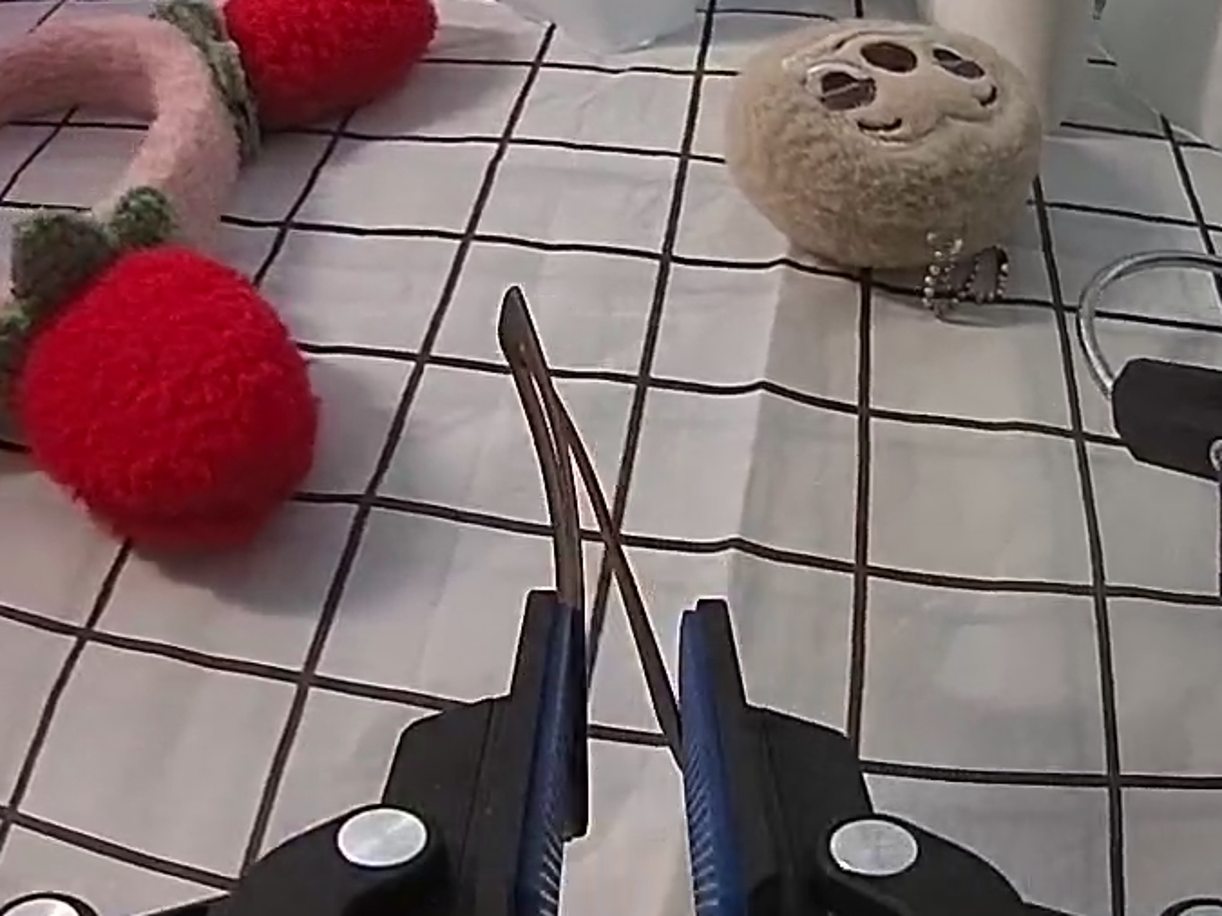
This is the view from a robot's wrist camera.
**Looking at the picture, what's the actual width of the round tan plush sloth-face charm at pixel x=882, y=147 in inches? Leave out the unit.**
2.8

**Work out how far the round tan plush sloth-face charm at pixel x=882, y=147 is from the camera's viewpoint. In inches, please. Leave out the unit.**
9.1

